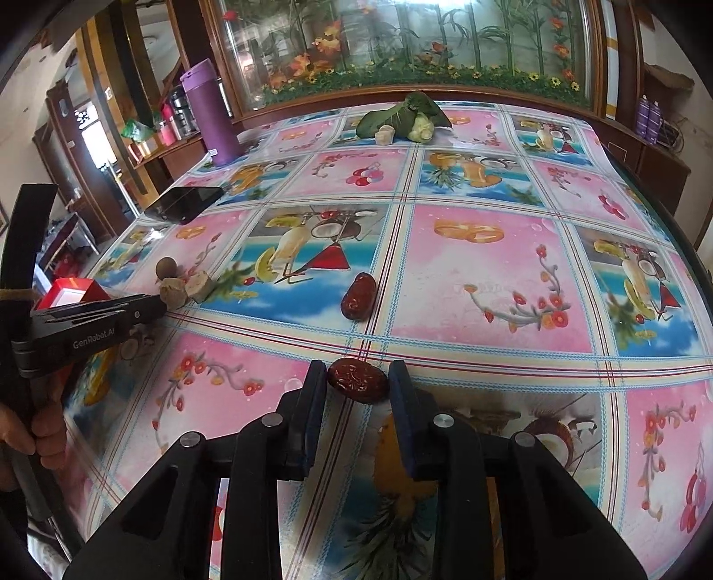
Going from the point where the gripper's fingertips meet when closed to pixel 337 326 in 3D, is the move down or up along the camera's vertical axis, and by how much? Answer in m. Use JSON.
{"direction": "up", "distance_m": 0.020}

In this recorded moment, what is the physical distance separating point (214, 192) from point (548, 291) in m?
0.380

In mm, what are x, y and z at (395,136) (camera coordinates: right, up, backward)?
(58, 228, -336)

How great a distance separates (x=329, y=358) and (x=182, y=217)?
0.286 m

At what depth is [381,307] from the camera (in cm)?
15.6

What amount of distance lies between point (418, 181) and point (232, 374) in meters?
0.231

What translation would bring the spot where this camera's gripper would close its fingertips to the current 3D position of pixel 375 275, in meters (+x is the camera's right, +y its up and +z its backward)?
(0.012, 0.051, -0.045)

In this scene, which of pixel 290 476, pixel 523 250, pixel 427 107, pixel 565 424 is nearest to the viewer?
pixel 290 476

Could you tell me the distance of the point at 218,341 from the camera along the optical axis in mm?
160

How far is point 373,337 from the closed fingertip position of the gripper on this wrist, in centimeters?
2.3

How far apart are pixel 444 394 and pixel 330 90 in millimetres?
1341

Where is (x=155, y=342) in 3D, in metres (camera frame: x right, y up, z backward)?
(-0.154, -0.035, -0.169)

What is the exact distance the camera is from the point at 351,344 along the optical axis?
14.4 cm

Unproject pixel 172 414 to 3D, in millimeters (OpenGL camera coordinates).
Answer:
(-110, -70, -128)

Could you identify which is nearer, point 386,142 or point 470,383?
point 470,383

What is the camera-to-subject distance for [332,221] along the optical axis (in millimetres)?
221

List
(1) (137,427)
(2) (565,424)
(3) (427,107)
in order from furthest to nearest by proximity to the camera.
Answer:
(3) (427,107) → (1) (137,427) → (2) (565,424)

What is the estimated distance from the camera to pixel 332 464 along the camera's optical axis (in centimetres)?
10.4

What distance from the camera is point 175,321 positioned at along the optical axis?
0.592 feet

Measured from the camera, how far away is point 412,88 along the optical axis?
86.8 centimetres

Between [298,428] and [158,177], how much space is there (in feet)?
7.614

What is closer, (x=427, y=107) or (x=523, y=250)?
(x=523, y=250)

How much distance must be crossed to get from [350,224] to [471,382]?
0.150m

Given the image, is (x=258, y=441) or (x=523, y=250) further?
(x=523, y=250)

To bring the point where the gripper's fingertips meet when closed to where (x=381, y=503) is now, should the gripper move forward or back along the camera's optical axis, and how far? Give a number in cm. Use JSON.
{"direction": "back", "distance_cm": 4.0}

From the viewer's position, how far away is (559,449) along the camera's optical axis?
8.4 cm

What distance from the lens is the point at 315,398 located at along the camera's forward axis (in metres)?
0.095
